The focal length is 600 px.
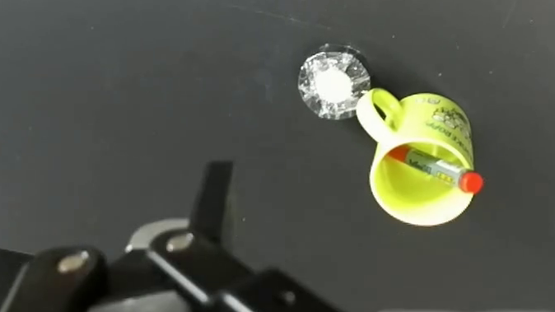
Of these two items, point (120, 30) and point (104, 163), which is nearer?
point (120, 30)

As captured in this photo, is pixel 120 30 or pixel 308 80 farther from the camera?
pixel 120 30

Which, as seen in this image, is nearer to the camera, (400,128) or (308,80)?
(400,128)

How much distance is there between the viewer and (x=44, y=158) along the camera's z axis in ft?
2.422

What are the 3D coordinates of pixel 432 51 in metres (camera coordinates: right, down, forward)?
(0.143, -0.097, 0.550)

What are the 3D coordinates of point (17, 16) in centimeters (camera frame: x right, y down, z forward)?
(-27.8, -15.0, 64.4)

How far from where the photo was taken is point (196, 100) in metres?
0.642

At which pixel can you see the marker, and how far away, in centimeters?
[434, 168], 51.2 centimeters

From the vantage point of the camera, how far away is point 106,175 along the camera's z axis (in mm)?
728

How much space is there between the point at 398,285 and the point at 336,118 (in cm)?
22.9

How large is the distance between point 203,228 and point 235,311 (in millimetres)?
36

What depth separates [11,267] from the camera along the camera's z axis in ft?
3.960

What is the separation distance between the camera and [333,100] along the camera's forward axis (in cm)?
57.7

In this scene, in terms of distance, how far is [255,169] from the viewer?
2.188 ft

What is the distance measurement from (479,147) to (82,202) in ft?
1.558

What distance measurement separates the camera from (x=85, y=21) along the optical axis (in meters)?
0.627

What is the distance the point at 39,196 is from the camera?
77.3 cm

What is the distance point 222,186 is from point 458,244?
553 millimetres
